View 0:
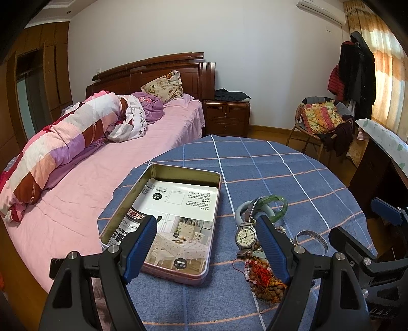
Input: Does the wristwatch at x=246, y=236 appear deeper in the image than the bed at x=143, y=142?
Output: no
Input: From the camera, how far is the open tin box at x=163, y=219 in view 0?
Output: The camera is 10.3in from the open tin box at x=163, y=219 in view 0.
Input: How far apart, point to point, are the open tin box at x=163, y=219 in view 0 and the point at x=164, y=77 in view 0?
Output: They're about 69.6in apart.
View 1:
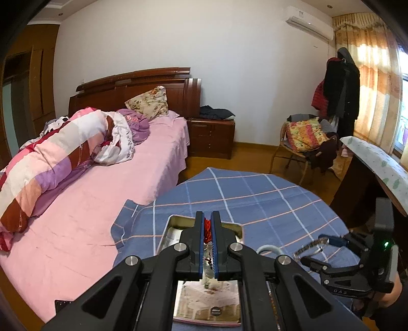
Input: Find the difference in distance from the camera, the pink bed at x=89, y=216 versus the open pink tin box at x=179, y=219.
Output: The pink bed at x=89, y=216 is farther by 6.5in.
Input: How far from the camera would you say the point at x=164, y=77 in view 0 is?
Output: 58.9in from the camera.
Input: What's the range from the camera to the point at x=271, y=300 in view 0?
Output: About 5.7in from the camera.
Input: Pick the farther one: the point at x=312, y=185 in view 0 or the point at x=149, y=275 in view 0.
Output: It would be the point at x=312, y=185 in view 0.
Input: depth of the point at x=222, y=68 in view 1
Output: It's about 64.7in away.
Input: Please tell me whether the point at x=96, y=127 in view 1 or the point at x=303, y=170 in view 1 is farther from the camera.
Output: The point at x=303, y=170 in view 1 is farther.
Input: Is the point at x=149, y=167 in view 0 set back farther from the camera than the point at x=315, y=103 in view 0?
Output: no
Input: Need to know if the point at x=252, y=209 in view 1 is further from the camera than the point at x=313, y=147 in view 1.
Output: no
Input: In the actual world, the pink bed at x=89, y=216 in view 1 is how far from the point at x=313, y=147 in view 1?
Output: About 67.3in apart.
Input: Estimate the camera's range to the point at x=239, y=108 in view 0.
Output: About 62.6in.
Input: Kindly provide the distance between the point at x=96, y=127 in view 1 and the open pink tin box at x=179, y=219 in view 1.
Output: I'd say 31.9in.
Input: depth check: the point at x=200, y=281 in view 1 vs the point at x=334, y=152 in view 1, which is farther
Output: The point at x=334, y=152 in view 1 is farther.
